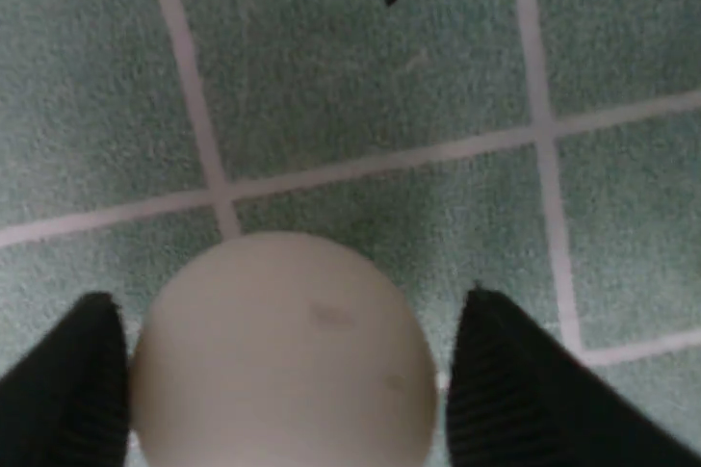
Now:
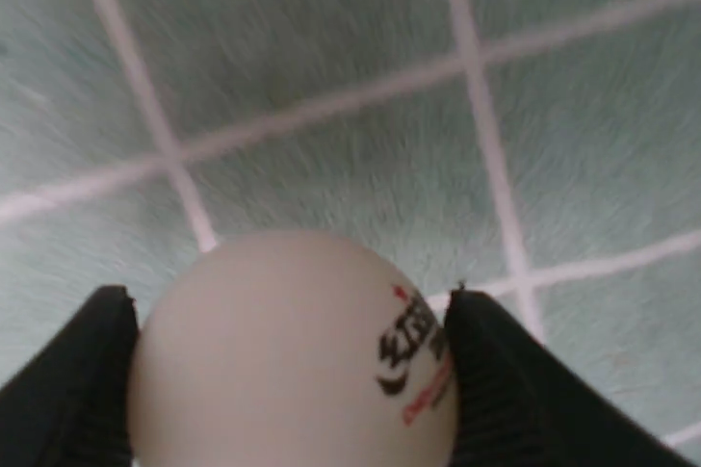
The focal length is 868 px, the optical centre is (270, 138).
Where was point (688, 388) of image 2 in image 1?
out of view
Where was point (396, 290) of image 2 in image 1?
moved
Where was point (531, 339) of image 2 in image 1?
on the gripper
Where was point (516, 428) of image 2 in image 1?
on the gripper
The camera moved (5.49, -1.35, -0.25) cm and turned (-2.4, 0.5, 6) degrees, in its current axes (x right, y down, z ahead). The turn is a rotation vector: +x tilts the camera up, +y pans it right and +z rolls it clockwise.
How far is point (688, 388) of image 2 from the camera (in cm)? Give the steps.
Same point in image 1: out of view, so can't triangulate
Depth ≈ 15.5 cm
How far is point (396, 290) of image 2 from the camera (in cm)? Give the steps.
Same point in image 1: it moved, so can't triangulate
Depth ≈ 9.5 cm
